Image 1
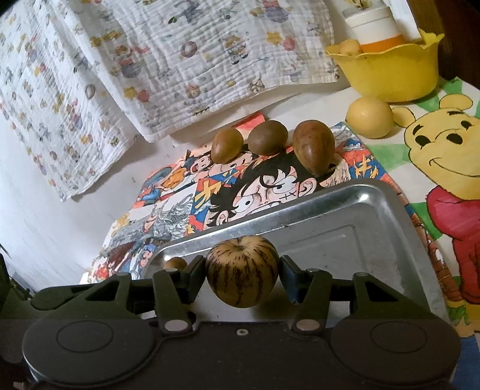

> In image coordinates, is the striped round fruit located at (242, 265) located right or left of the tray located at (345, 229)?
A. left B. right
A.
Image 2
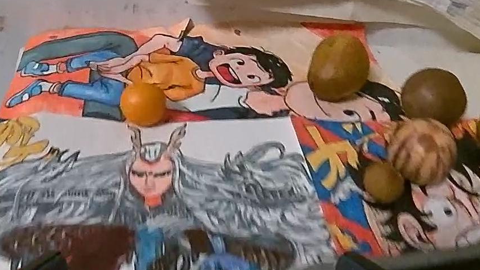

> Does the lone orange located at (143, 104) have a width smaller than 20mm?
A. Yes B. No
B.
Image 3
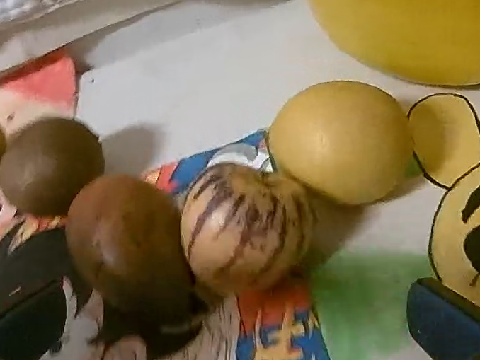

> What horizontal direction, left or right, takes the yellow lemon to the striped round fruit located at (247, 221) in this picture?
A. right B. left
B.
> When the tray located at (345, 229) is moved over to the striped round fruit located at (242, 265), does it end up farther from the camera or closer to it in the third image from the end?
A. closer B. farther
A.
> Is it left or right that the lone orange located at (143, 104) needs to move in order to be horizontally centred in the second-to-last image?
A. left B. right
B.
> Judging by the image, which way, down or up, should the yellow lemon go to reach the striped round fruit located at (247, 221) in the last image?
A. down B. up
A.
